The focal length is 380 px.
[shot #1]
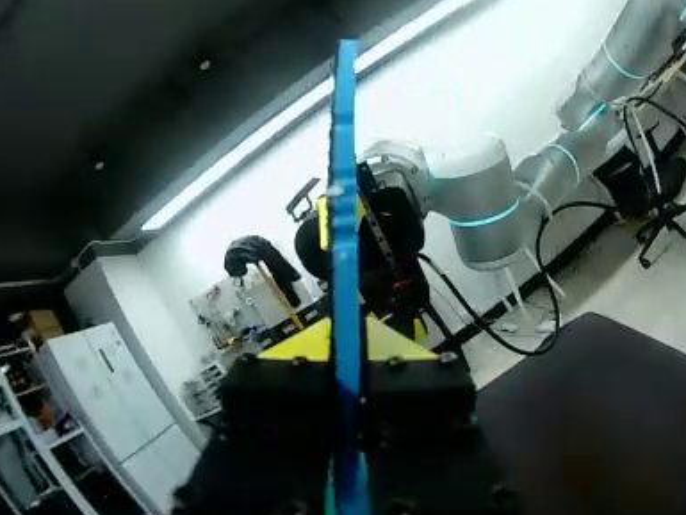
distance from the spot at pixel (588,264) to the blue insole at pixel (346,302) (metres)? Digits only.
3.25
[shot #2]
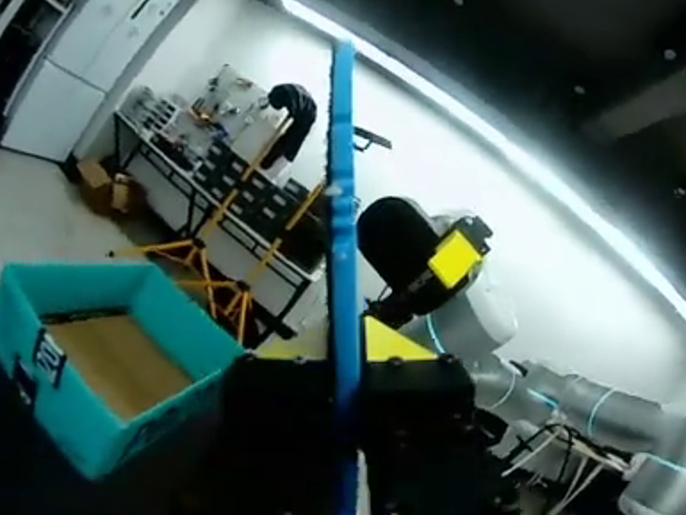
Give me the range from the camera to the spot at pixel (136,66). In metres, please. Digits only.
2.61
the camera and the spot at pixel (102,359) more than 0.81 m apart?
no
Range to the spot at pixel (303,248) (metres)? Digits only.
2.83
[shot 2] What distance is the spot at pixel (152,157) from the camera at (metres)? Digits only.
3.22
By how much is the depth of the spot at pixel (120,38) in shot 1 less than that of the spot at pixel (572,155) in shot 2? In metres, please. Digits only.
0.76
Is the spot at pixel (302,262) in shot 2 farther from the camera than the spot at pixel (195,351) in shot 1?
no
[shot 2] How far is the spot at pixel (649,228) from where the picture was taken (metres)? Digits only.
2.76
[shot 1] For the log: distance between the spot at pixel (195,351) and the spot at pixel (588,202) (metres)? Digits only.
4.10
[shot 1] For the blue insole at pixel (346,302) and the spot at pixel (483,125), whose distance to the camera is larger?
spot at pixel (483,125)
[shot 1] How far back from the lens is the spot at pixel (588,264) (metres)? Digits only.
2.64
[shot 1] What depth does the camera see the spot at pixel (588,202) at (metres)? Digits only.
2.90
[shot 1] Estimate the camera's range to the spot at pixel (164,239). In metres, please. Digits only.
3.61
